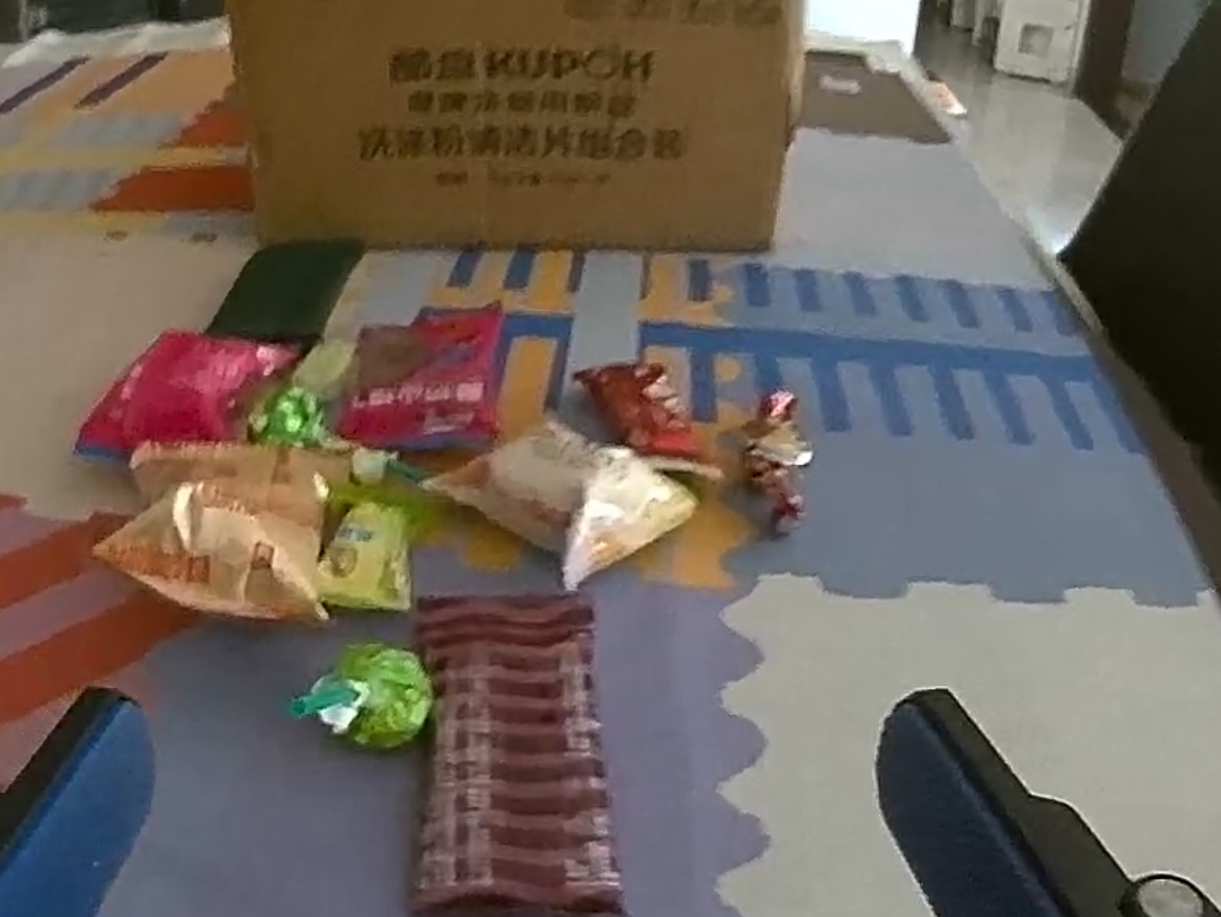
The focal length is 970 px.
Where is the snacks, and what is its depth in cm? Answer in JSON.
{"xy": [369, 556], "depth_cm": 25.8}
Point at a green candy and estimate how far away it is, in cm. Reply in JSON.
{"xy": [382, 699], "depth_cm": 21.5}
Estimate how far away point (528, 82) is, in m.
0.369
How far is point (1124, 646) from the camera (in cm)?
23.7
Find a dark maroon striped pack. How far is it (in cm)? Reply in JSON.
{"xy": [520, 759], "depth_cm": 21.3}
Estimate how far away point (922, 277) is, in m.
0.405
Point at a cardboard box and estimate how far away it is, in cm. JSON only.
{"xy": [520, 91], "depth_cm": 37.2}
